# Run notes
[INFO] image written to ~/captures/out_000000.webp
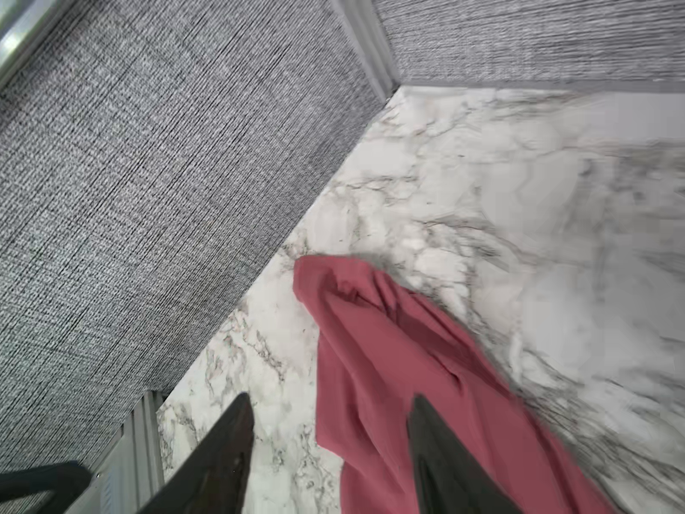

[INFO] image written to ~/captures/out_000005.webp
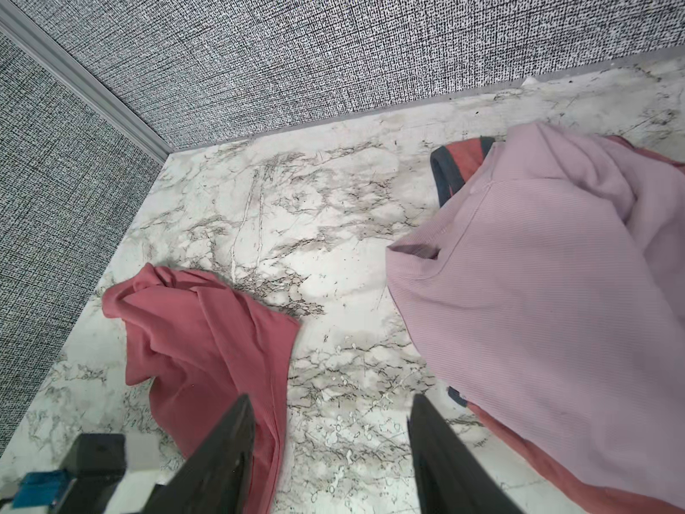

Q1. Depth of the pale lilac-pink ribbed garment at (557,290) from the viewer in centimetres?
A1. 20.6cm.

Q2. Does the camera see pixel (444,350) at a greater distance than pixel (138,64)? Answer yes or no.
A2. No.

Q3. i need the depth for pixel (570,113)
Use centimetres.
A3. 33.9cm.

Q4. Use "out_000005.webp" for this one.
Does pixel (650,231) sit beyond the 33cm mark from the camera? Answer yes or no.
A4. No.

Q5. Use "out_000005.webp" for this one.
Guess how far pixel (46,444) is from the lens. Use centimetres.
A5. 45.0cm.

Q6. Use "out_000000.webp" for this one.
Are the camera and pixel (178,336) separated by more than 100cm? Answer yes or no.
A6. No.

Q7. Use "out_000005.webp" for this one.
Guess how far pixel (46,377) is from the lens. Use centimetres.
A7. 52.5cm.

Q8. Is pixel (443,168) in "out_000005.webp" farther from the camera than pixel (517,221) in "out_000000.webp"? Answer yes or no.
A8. Yes.

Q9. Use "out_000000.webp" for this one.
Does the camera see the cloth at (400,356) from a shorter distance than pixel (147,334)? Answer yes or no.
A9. Yes.

